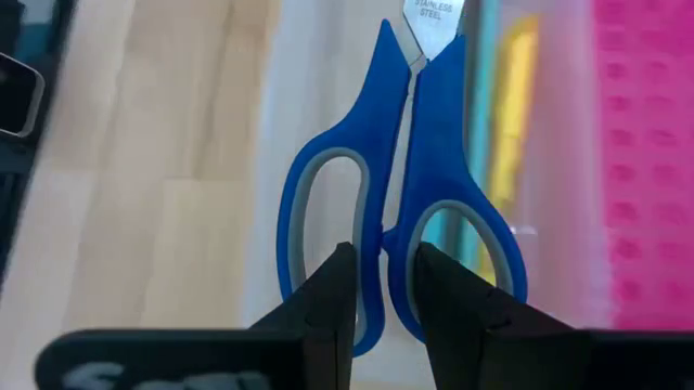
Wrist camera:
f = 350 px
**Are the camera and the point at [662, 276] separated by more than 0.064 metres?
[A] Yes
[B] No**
A

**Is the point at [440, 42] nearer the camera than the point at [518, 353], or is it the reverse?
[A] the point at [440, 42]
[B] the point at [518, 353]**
B

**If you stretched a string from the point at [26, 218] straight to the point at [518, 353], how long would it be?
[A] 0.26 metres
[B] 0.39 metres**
A

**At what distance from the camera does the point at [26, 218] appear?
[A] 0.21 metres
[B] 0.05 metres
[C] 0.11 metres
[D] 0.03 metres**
A

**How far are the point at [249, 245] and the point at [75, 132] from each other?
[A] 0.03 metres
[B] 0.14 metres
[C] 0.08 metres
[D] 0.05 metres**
B

